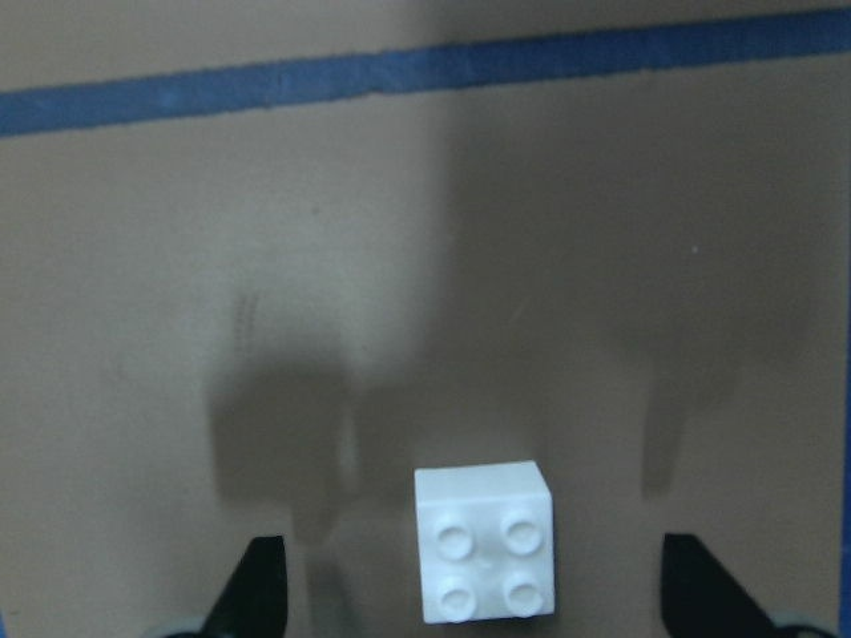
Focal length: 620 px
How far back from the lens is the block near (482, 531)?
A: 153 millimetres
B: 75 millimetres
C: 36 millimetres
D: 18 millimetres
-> A: 153 millimetres
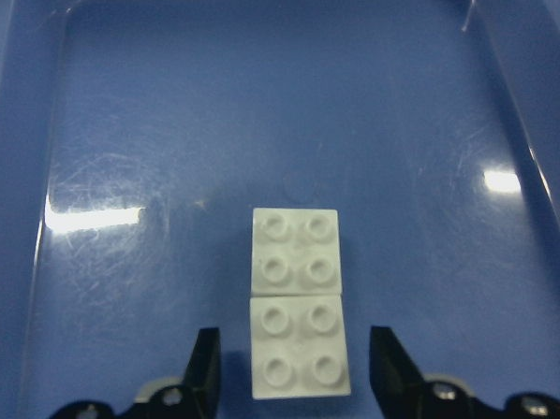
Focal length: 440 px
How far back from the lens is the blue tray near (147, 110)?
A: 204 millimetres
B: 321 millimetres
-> A: 204 millimetres
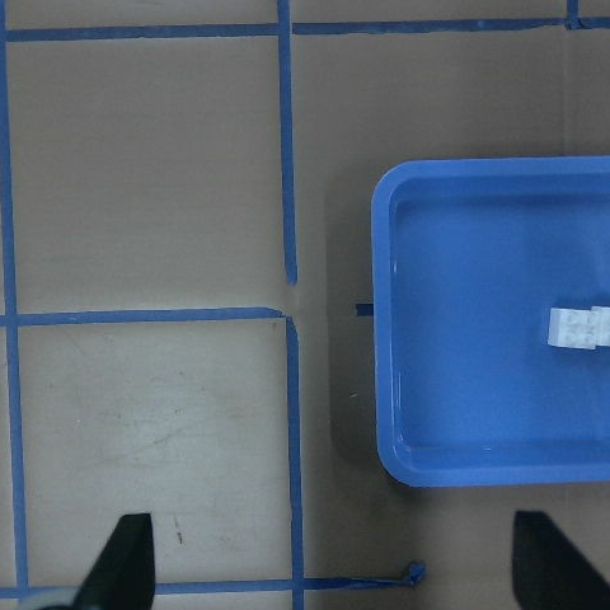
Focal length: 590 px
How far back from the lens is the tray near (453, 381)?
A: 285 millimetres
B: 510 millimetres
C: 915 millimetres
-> B: 510 millimetres
